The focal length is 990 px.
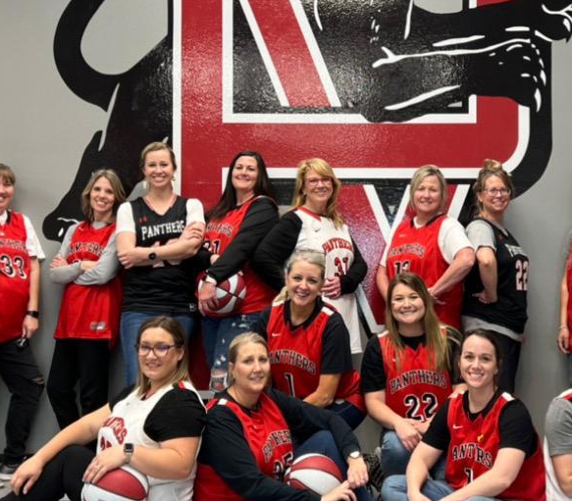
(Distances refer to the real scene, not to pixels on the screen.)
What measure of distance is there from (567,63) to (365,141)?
3.71ft

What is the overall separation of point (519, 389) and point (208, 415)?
6.96 feet

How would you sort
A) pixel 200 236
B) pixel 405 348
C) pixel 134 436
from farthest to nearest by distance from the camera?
pixel 200 236, pixel 405 348, pixel 134 436

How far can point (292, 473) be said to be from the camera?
11.2 feet

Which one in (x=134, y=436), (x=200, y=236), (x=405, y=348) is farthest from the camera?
(x=200, y=236)

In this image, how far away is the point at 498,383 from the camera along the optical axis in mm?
3838

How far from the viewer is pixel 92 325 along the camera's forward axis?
16.0 ft

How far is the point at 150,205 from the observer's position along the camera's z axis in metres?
4.80

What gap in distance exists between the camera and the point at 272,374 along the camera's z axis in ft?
13.7

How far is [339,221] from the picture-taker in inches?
185

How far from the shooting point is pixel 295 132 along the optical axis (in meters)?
5.10

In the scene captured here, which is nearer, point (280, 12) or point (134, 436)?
point (134, 436)

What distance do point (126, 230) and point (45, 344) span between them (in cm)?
85

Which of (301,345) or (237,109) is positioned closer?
(301,345)

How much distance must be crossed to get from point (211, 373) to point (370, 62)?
1.78m

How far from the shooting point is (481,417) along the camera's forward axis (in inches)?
136

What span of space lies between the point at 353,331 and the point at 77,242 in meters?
1.45

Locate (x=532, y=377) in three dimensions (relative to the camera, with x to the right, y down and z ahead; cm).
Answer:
(126, 65, 498)

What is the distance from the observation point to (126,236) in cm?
472

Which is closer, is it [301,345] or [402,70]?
[301,345]

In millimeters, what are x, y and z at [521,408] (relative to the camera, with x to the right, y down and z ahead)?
(821, 551, 3410)

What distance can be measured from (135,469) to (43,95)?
8.59 feet

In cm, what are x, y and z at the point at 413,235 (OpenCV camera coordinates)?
(61, -7, 470)
